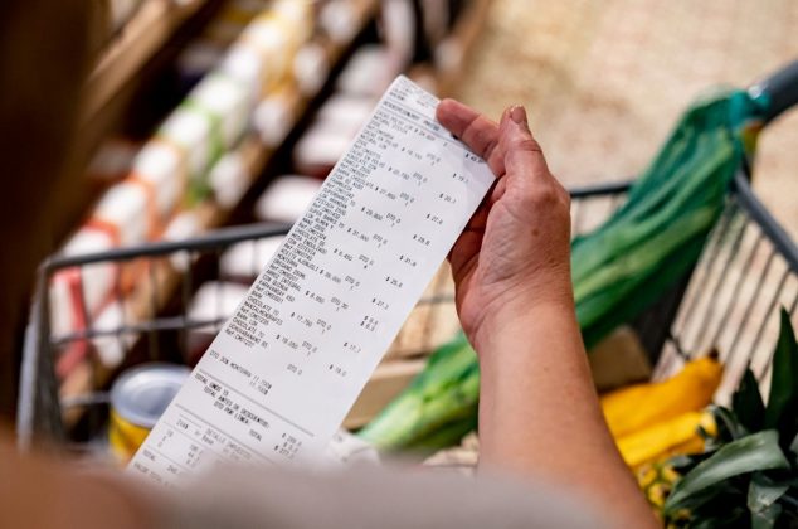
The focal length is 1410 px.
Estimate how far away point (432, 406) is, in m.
1.54
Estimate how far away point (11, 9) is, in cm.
79.5
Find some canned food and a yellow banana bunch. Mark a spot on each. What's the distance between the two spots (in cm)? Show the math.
Canned food: pixel (141, 403), depth ≈ 150.5 cm
Yellow banana bunch: pixel (662, 397), depth ≈ 156.8 cm
Offset across the image ≈ 56.7 cm
Depth offset = 156.8 − 150.5 = 6.3 cm
Distance = √(offset across the image² + depth offset²) = √(56.7² + 6.3²) = 57.0 cm
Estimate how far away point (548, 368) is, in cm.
113.3
